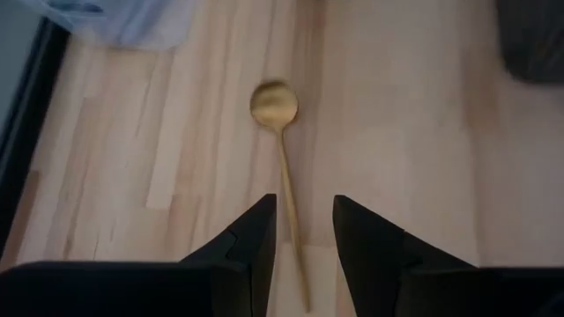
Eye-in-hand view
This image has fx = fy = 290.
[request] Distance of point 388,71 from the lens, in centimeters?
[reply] Its depth is about 23.7 centimeters.
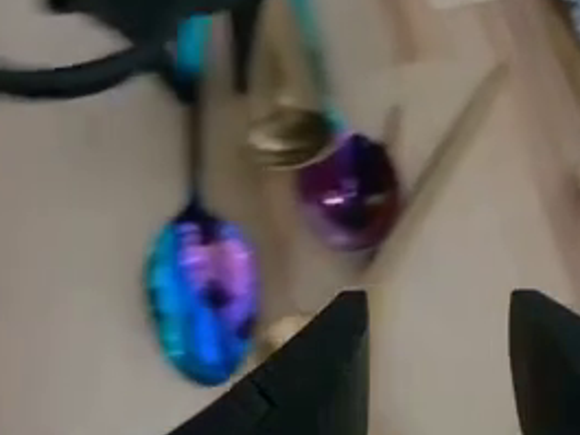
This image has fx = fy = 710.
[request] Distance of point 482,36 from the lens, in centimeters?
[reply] Its depth is about 32.2 centimeters.
